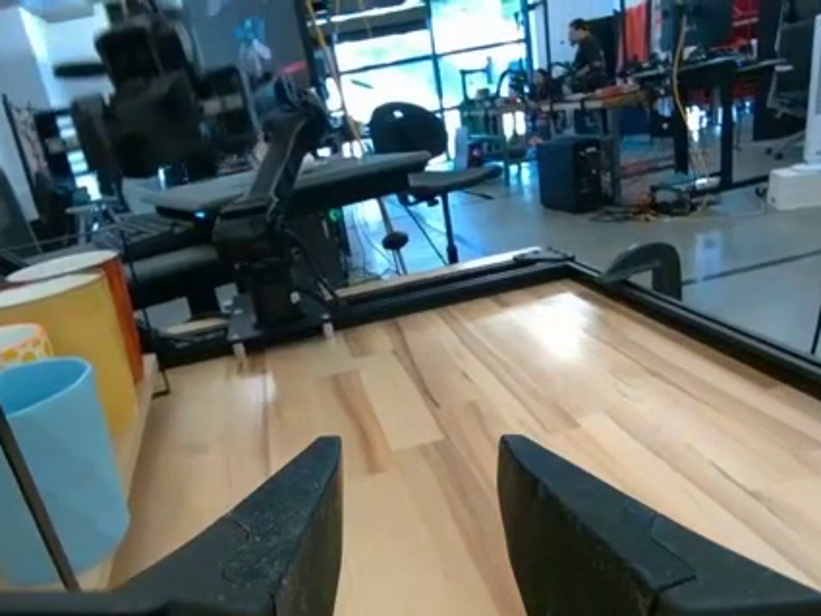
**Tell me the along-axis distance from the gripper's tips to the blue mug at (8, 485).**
14.7 centimeters.

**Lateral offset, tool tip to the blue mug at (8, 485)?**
Left by 17.7 centimeters.

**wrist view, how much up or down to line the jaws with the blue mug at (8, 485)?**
Down by 10.1 centimeters.

